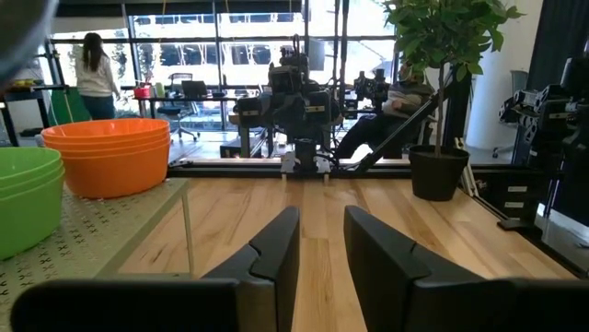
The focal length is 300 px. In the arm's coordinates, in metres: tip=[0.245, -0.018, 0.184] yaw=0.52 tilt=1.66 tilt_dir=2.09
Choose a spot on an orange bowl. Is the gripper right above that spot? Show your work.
Orange bowl: at (109, 176)
Going straight down, the gripper lands: below the picture
Gap right in the picture ≈ -0.193 m
Gap up in the picture ≈ 0.174 m
Picture right, in the arm's axes = (cos(yaw), sin(yaw)) = (cos(0.52), sin(0.52)) = (0.868, 0.497)
Picture up, in the arm's axes = (-sin(yaw), cos(yaw)) = (-0.497, 0.868)
Move = gap right * picture right + gap up * picture up = -0.193 * (0.868, 0.497) + 0.174 * (-0.497, 0.868) = (-0.254, 0.055) m
Target = tip + move = (0.245, -0.018) + (-0.254, 0.055) = (-0.009, 0.037) m
Distance to move = sqrt((-0.254)^2 + 0.055^2) = 0.260 m
Lined up (within 0.02 m)? 0.260 >= 0.02, so no
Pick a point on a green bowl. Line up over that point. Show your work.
Green bowl: at (31, 207)
Going straight down, the gripper lands: below the picture
Gap right in the picture ≈ -0.195 m
Gap up in the picture ≈ 0.088 m
Picture right, in the arm's axes = (cos(yaw), sin(yaw)) = (cos(0.52), sin(0.52)) = (0.868, 0.497)
Picture up, in the arm's axes = (-sin(yaw), cos(yaw)) = (-0.497, 0.868)
Move = gap right * picture right + gap up * picture up = -0.195 * (0.868, 0.497) + 0.088 * (-0.497, 0.868) = (-0.213, -0.021) m
Target = tip + move = (0.245, -0.018) + (-0.213, -0.021) = (0.032, -0.039) m
Distance to move = sqrt((-0.213)^2 + (-0.021)^2) = 0.214 m
Lined up before moving (within 0.02 m)? 0.214 >= 0.02, so no
